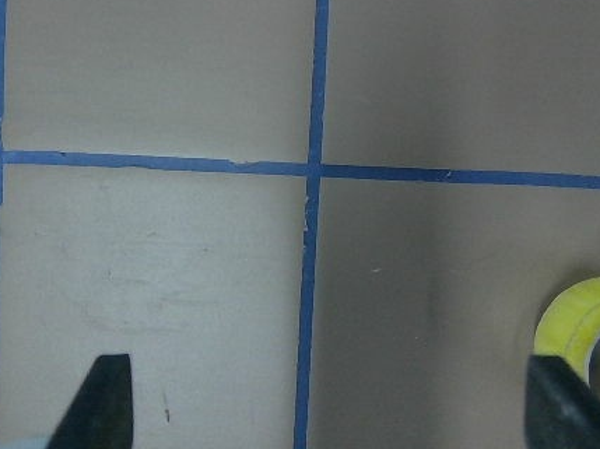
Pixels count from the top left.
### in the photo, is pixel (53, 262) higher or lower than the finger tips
higher

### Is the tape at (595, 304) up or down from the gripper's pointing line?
down

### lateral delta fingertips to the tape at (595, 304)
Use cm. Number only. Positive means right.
+20.4

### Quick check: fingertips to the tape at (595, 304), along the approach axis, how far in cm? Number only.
27.3

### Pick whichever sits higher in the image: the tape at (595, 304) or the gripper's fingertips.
the tape at (595, 304)

